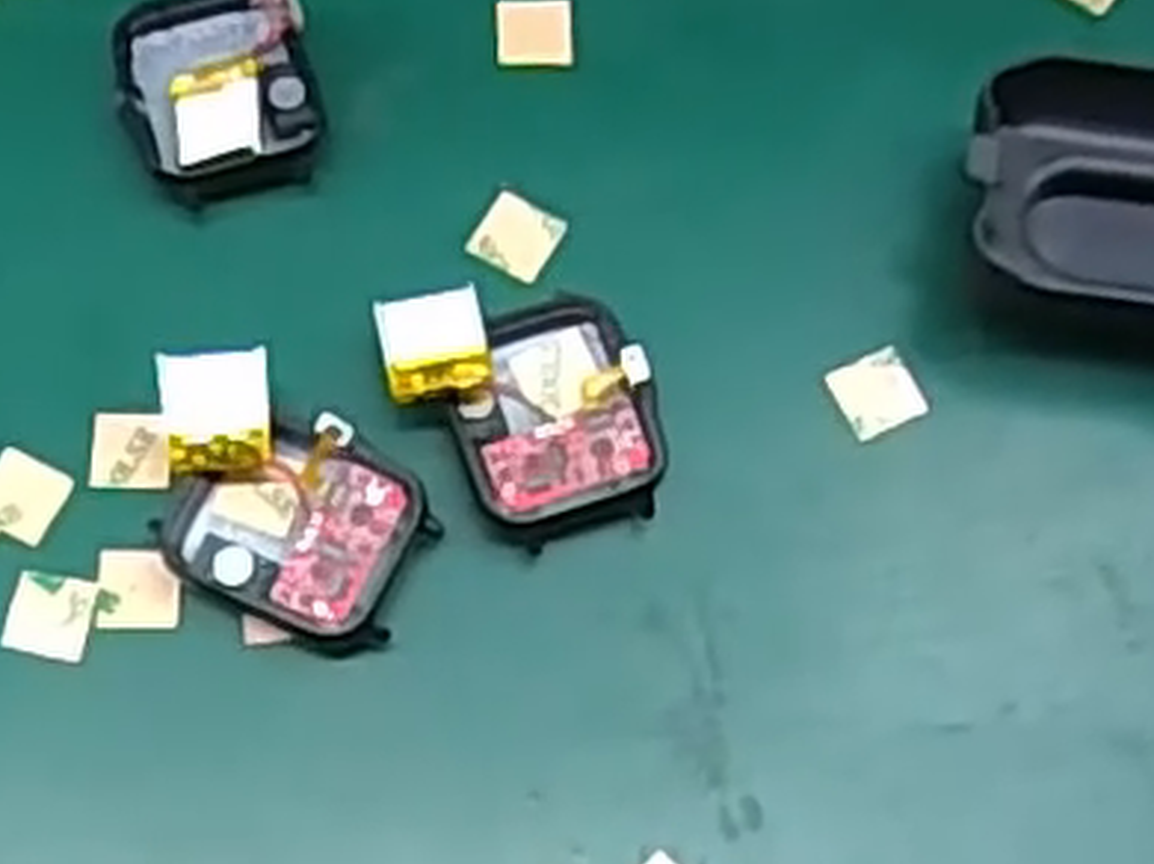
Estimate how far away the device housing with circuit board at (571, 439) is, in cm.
34.9
